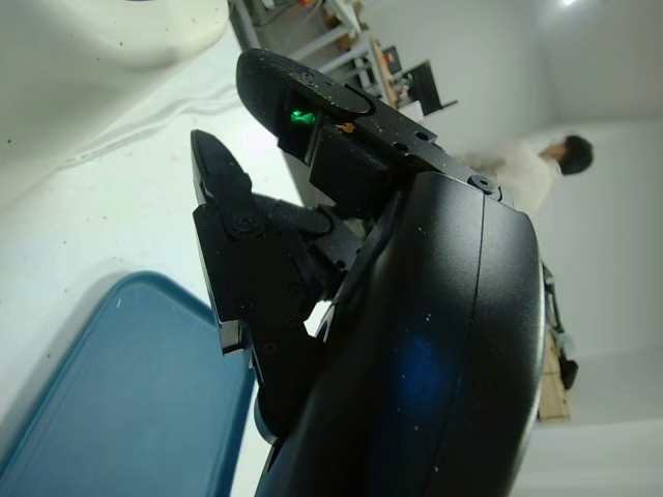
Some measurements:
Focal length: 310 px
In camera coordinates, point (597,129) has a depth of 255 cm.
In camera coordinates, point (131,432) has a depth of 23 cm.
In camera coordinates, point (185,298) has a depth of 30 cm.
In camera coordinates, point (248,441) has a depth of 32 cm.
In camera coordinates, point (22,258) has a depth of 20 cm.
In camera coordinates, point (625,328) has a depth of 269 cm.
